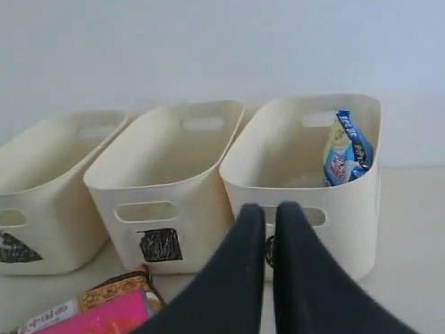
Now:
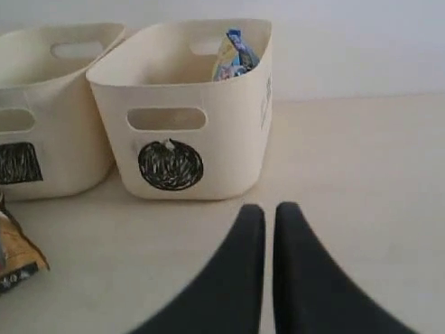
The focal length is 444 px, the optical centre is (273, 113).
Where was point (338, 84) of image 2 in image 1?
out of view
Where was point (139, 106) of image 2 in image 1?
[266, 205]
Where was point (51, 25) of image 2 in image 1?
[180, 104]
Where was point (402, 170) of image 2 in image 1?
out of view
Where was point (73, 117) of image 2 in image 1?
[207, 207]
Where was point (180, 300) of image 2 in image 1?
on the gripper
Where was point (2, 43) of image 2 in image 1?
[141, 124]
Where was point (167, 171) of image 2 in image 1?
hidden
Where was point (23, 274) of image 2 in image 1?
out of view
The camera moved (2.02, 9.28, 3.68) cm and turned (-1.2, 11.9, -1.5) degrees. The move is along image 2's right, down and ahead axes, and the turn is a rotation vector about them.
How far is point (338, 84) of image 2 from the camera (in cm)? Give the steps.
In image 1: out of view, so can't triangulate
Depth ≈ 69.8 cm
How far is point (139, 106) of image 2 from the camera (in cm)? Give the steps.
In image 1: (266, 205)
Lens distortion: small
Without the rotation = (266, 205) rotated by (1.2, -11.9, 1.5) degrees = (170, 196)
Disparity in y = 196 - 106 = 90 px
Pixels from centre = 196 - 113 = 83 px
Depth = (focal length × move down - pixels from centre × move ahead) / disparity = (444 × 9.28 - 83 × 3.68) / 90 = (4120.32 - 305.44) / 90 = 3814.88 / 90 = 42.4 cm
